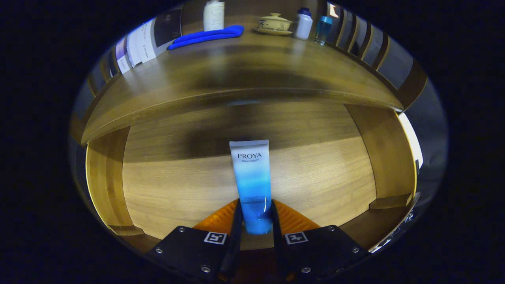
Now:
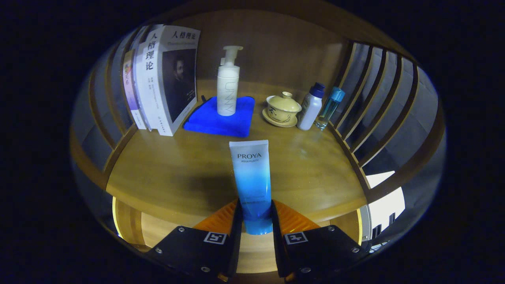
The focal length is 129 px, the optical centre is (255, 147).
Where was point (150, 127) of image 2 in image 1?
[134, 64]
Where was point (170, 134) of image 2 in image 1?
[153, 56]
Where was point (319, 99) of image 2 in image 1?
[309, 16]
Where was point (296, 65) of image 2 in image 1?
out of view
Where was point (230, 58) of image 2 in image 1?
out of view
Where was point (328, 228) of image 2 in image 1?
on the gripper
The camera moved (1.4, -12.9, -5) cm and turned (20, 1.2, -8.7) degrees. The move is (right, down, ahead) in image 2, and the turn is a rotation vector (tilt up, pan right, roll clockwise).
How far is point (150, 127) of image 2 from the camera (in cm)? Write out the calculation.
Same point in image 1: (134, 64)
Lens distortion: too large to triangulate
Depth ≈ 21.2 cm
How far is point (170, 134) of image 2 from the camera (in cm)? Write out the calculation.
Same point in image 1: (153, 56)
Lens distortion: too large to triangulate
Depth ≈ 22.1 cm
